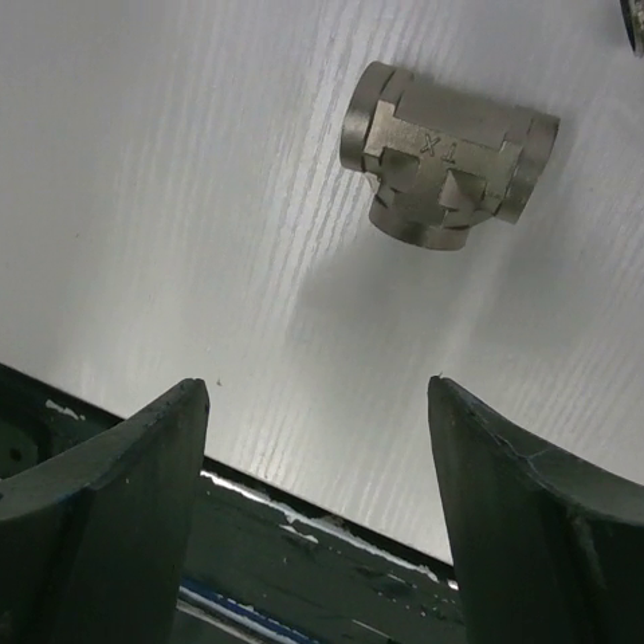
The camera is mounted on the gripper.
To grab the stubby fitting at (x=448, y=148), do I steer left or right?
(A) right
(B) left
A
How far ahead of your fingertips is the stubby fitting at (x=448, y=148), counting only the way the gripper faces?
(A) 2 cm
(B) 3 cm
B
